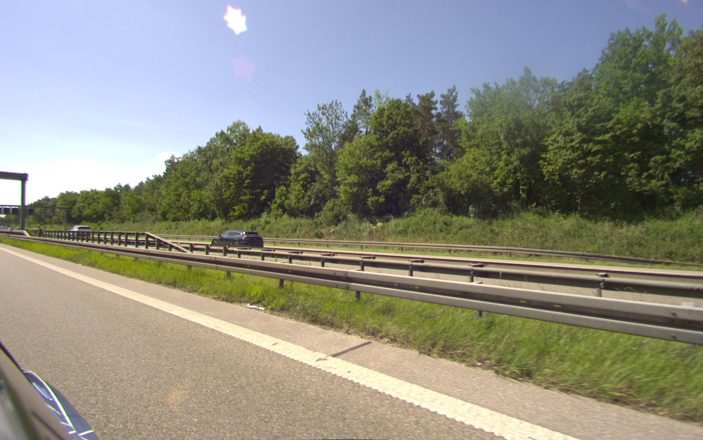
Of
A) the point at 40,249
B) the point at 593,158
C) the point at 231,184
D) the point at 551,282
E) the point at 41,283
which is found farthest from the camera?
the point at 231,184

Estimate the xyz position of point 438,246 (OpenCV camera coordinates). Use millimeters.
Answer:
(6456, 1909, 25631)

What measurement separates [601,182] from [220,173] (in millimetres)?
55480

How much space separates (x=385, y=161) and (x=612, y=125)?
21124mm

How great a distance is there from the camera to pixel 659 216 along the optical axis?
77.2 ft

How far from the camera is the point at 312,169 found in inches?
1920

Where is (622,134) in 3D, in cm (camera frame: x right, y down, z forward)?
(1884, -556, 2493)

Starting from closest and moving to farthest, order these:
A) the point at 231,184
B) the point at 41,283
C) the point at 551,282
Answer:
the point at 551,282
the point at 41,283
the point at 231,184

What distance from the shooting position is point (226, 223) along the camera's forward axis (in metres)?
57.1

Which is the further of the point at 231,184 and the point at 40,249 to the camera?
the point at 231,184

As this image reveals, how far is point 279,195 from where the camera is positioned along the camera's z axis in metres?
48.9

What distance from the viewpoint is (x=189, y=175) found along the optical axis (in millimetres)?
70859

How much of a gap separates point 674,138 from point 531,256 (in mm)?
12161

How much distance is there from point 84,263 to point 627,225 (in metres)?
28.6

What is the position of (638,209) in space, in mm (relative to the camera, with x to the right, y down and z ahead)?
(19987, -620, 24932)

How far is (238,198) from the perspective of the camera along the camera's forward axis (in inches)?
2367

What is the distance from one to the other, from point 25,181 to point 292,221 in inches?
1085

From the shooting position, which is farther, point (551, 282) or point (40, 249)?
point (40, 249)

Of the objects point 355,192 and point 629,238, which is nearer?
point 629,238

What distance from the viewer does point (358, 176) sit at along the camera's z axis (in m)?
39.1

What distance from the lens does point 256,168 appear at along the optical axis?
2056 inches

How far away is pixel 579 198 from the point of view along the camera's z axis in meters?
27.1

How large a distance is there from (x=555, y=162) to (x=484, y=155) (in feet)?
22.2
